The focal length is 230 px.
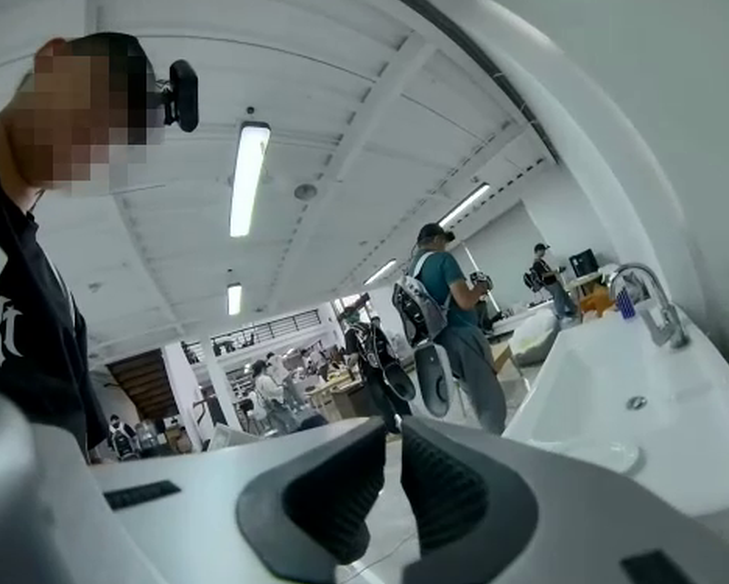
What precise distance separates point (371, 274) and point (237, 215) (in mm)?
3304

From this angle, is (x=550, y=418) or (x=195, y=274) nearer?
(x=550, y=418)

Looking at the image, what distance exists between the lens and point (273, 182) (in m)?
1.862

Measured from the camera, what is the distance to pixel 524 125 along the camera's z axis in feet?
7.315

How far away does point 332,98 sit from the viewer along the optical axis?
1617 millimetres

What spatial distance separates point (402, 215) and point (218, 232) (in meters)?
2.874

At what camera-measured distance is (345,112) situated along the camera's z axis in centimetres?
179.0

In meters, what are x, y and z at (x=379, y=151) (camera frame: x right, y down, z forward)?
(0.141, -1.560, 2.397)

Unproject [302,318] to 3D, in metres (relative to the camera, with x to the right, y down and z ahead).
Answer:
(-1.357, 0.576, 5.092)

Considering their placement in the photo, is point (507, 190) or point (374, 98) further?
point (507, 190)

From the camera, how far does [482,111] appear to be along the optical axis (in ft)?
7.008

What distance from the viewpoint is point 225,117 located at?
4.629ft

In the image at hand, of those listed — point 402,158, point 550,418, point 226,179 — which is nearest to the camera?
point 550,418

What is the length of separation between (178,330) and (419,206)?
16.812 feet

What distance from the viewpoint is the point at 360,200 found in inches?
123.83

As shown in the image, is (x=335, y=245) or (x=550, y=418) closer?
(x=550, y=418)

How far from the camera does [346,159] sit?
209.1 cm

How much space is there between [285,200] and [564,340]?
283.4 centimetres

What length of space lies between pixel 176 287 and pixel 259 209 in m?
1.922

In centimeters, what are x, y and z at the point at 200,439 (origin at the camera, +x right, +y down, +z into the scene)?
(-346.1, 298.4, 385.7)

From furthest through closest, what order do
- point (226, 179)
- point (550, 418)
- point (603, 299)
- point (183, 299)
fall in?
point (183, 299) → point (226, 179) → point (603, 299) → point (550, 418)

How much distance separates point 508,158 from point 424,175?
1.741 m

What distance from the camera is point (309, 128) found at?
1.825 meters
